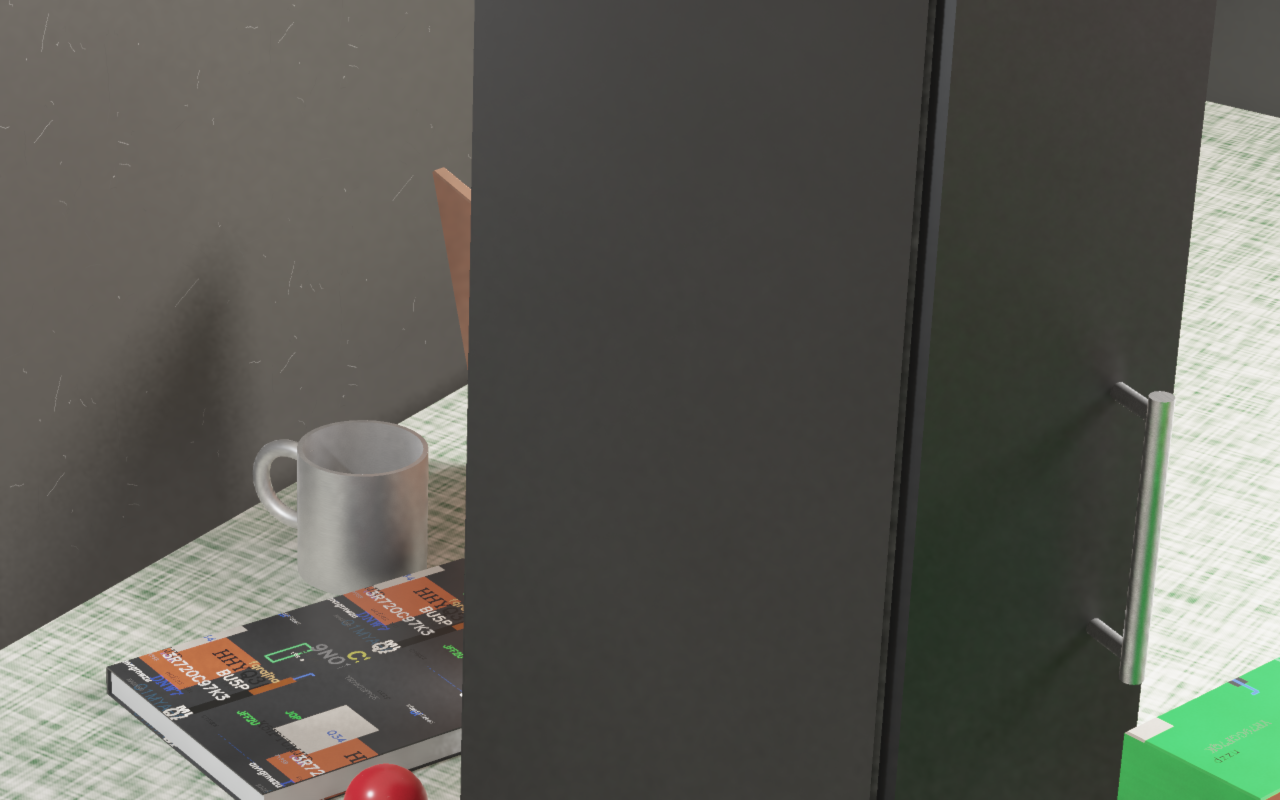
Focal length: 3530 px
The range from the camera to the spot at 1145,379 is 1.47 m.
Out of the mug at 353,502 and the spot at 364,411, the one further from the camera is the spot at 364,411.
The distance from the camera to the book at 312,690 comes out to 1.88 m.
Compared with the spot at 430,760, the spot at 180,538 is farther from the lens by 0.34 m.
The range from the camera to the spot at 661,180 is 1.44 m.
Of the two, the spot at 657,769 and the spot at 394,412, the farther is the spot at 394,412.
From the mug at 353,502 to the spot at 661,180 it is 0.59 m.
